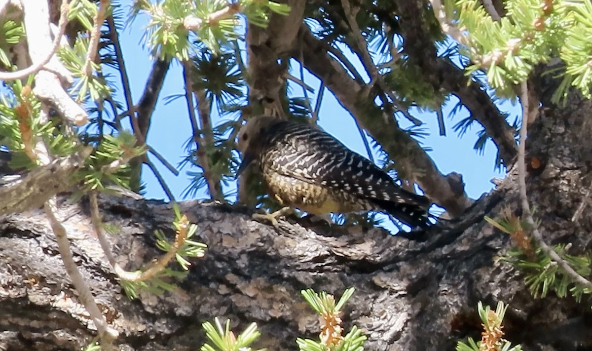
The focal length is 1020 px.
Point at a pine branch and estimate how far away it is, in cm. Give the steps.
Location: (381, 127)
Edges: (301, 29), (462, 212)
Span in the image = sqrt((462 - 301)^2 + (212 - 29)^2) = 244 px
Real span ≈ 23.5 cm
Distance = focal length * real span / span in the image = 1020 * 23.5 / 244 = 98.2 cm
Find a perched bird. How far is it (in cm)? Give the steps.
Location: (322, 173)
Edges: (239, 138), (427, 217)
Span in the image = sqrt((427 - 239)^2 + (217 - 138)^2) = 204 px
Real span ≈ 19.2 cm
Distance = focal length * real span / span in the image = 1020 * 19.2 / 204 = 96.0 cm
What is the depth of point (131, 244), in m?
0.782
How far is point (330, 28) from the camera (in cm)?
103.1
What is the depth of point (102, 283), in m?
0.760
